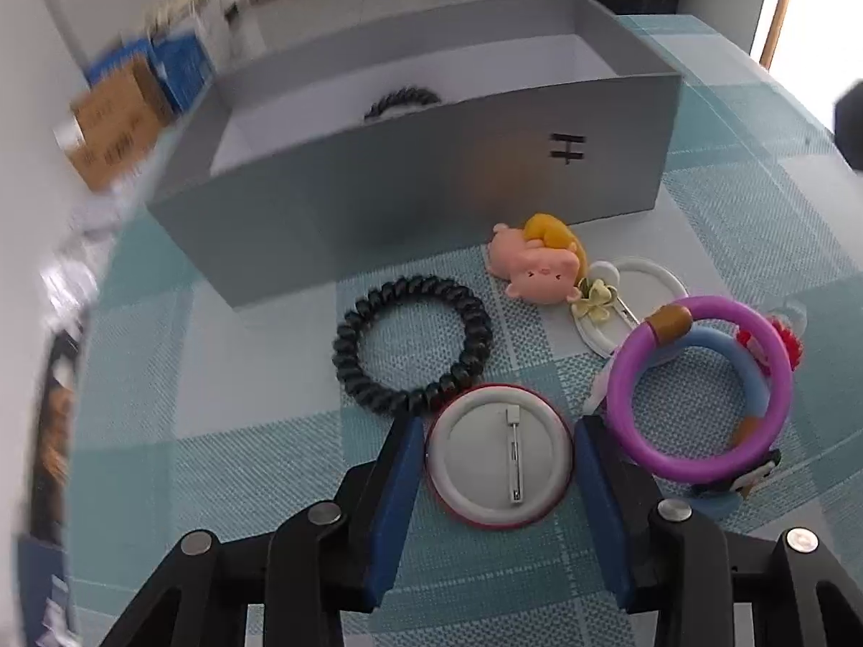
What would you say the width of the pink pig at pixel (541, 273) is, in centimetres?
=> 2.0 cm
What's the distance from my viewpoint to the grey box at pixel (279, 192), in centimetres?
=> 12.0 cm
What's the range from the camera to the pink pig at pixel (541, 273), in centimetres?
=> 13.3 cm
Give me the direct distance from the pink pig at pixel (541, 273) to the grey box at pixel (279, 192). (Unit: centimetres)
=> 8.5 cm
